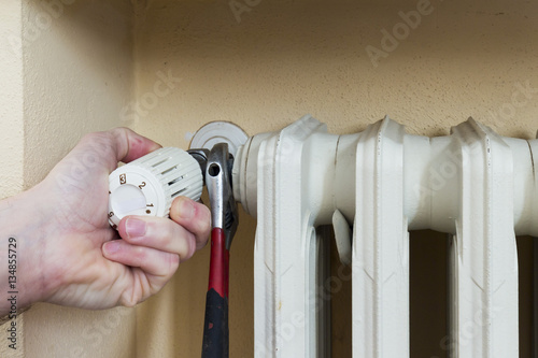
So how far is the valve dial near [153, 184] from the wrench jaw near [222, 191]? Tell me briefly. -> Looks like 6.4 centimetres.
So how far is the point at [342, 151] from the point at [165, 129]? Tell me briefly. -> Looks like 21.9 centimetres.
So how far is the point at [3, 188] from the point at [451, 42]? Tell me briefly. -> Looks like 40.1 centimetres.
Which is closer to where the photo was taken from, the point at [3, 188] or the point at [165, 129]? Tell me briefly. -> The point at [3, 188].
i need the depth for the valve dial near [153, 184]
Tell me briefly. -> Somewhere near 52.0 centimetres.
